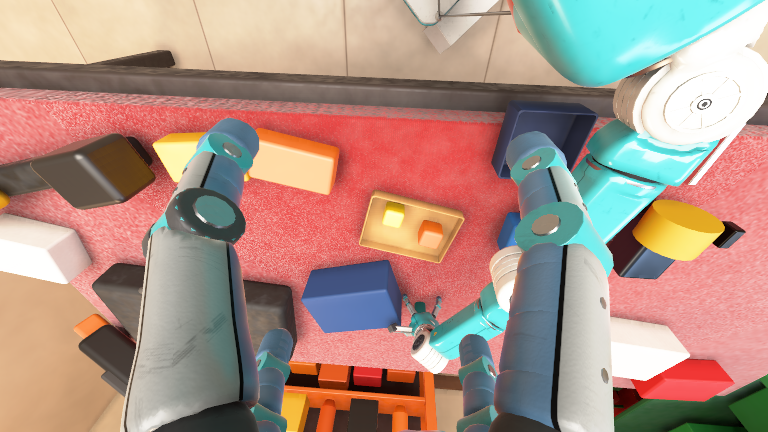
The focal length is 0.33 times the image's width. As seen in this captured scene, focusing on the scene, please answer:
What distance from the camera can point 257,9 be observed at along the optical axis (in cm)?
110.3

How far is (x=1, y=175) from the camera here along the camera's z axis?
2.031 ft

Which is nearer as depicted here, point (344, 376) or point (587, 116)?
point (587, 116)

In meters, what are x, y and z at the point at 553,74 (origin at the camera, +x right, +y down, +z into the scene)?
(0.717, -0.598, 1.174)

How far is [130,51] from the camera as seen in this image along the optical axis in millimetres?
1226

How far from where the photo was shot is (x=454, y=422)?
266.5 centimetres

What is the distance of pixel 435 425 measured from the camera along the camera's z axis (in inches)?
71.80

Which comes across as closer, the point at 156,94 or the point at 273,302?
the point at 156,94

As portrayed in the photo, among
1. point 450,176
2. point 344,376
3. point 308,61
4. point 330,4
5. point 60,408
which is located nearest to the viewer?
point 450,176

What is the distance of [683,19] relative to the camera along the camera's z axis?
22.1cm

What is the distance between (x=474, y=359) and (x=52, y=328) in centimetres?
348.1

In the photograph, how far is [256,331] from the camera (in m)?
0.87

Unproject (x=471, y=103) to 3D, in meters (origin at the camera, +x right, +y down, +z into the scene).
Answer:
(0.184, -0.237, 0.585)

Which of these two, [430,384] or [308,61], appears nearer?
[308,61]

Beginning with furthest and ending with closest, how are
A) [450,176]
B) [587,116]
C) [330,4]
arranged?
1. [330,4]
2. [450,176]
3. [587,116]

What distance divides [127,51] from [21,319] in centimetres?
224.3

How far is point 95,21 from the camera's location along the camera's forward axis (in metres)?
1.16

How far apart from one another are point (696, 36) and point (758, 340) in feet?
4.21

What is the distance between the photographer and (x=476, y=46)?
1.13 metres

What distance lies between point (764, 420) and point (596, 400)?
2372 millimetres

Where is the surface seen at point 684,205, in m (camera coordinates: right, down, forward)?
(0.624, -0.022, 0.577)

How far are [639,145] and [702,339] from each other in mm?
1088

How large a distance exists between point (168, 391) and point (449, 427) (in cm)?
332.9
